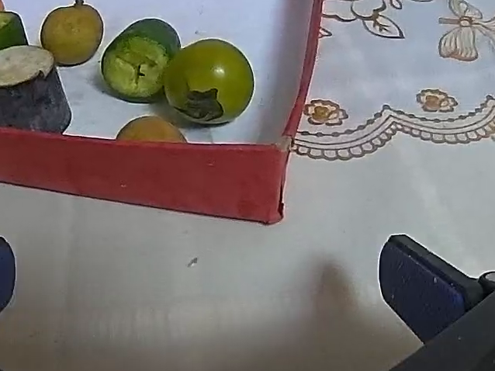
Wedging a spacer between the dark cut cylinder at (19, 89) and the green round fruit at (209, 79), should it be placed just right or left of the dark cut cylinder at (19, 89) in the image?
Right
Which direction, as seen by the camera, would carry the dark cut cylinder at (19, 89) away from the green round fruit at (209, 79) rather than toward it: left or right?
Left
